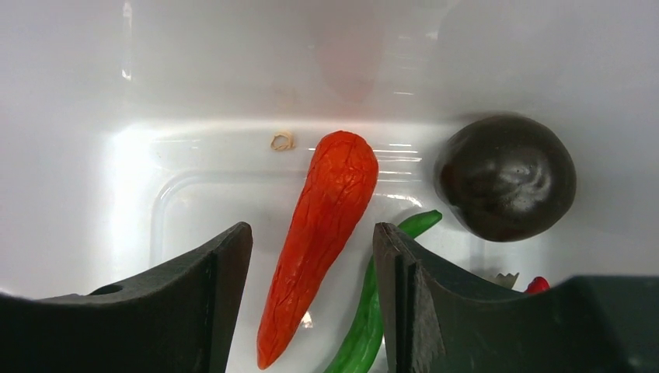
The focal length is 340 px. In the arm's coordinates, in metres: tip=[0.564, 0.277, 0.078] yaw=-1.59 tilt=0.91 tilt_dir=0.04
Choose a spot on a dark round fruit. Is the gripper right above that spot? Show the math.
Dark round fruit: pixel (504, 176)
Going straight down, the gripper lands at: (313, 227)
Gap right in the picture ≈ 0.085 m
Gap up in the picture ≈ 0.023 m
Picture right, in the arm's axes = (cos(yaw), sin(yaw)) = (cos(-1.59), sin(-1.59)) = (-0.019, -1.000)
Picture up, in the arm's axes = (-sin(yaw), cos(yaw)) = (1.000, -0.019)
Move = gap right × picture right + gap up × picture up = 0.085 × (-0.019, -1.000) + 0.023 × (1.000, -0.019) = (0.021, -0.085) m
Goal = tip + move = (0.564, 0.277) + (0.021, -0.085) = (0.585, 0.192) m
Distance to move = √(0.021² + (-0.085)²) = 0.088 m
Lined up (within 0.02 m)? 0.088 ≥ 0.02, so no
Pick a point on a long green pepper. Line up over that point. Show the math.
Long green pepper: pixel (417, 224)
Going straight down, the gripper lands at: (313, 227)
Gap right in the picture ≈ 0.055 m
Gap up in the picture ≈ -0.001 m
Picture right, in the arm's axes = (cos(yaw), sin(yaw)) = (cos(-1.59), sin(-1.59)) = (-0.019, -1.000)
Picture up, in the arm's axes = (-sin(yaw), cos(yaw)) = (1.000, -0.019)
Move = gap right × picture right + gap up × picture up = 0.055 × (-0.019, -1.000) + (-0.001) × (1.000, -0.019) = (-0.002, -0.055) m
Goal = tip + move = (0.564, 0.277) + (-0.002, -0.055) = (0.562, 0.222) m
Distance to move = √((-0.002)² + (-0.055)²) = 0.055 m
Already lined up (within 0.02 m)? 0.055 ≥ 0.02, so no
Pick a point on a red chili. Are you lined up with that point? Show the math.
Red chili: pixel (342, 176)
Going straight down, the gripper lands at: (313, 227)
Gap right in the picture ≈ 0.014 m
Gap up in the picture ≈ 0.023 m
Picture right, in the arm's axes = (cos(yaw), sin(yaw)) = (cos(-1.59), sin(-1.59)) = (-0.019, -1.000)
Picture up, in the arm's axes = (-sin(yaw), cos(yaw)) = (1.000, -0.019)
Move = gap right × picture right + gap up × picture up = 0.014 × (-0.019, -1.000) + 0.023 × (1.000, -0.019) = (0.023, -0.014) m
Goal = tip + move = (0.564, 0.277) + (0.023, -0.014) = (0.587, 0.263) m
Distance to move = √(0.023² + (-0.014)²) = 0.027 m
Lined up (within 0.02 m)? 0.027 ≥ 0.02, so no
